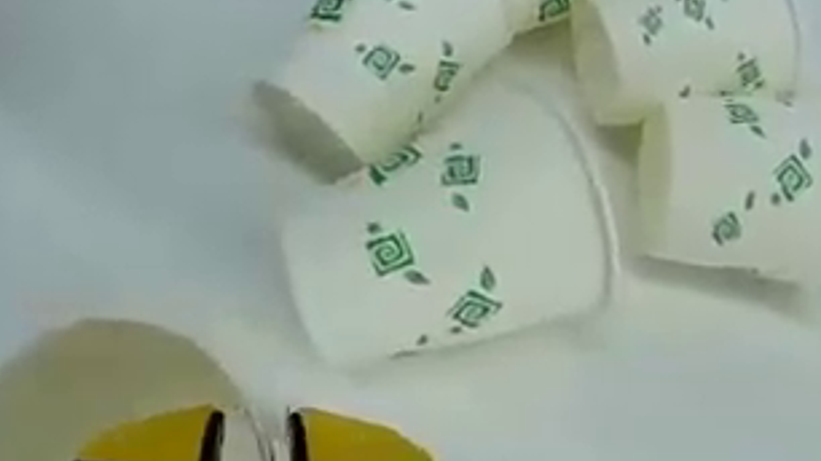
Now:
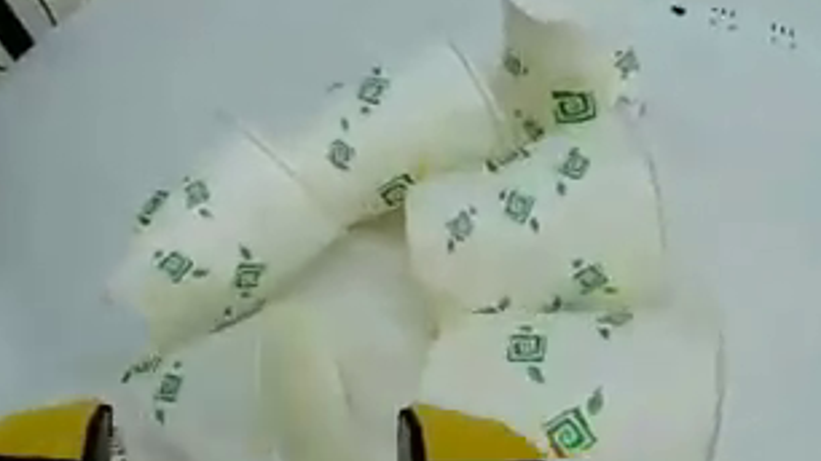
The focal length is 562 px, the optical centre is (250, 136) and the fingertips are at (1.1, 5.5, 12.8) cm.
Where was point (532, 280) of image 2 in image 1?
[708, 71]
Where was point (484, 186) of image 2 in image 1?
out of view
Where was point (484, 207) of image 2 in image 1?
[665, 6]
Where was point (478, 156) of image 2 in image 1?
out of view
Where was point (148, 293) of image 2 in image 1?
[351, 94]
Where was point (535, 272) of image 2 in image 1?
[711, 64]
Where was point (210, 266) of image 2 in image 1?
[416, 62]
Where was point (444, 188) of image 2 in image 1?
out of view
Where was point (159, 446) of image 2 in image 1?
[460, 244]
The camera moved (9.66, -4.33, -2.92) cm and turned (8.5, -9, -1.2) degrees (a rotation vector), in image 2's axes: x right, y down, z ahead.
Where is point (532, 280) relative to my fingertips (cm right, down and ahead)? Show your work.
In image 1: (708, 71)
Lens distortion: too large to triangulate
Estimated depth ≈ 15.1 cm
Right of the camera ≈ 8.5 cm
Down from the camera ≈ 4.4 cm
Offset = (right, down, depth) − fingertips = (8.5, 4.4, 15.1) − (1.1, 5.5, 12.8) = (7.4, -1.1, 2.3) cm
Would closing now pinch that exact spot? no
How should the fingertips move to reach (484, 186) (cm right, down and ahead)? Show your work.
In image 1: out of view, so can't triangulate
Estimated depth ≈ 16.8 cm
Right of the camera ≈ 7.5 cm
Down from the camera ≈ 1.6 cm
Offset = (right, down, depth) − fingertips = (7.5, 1.6, 16.8) − (1.1, 5.5, 12.8) = (6.4, -3.9, 4.0) cm
Would closing now pinch that exact spot? no
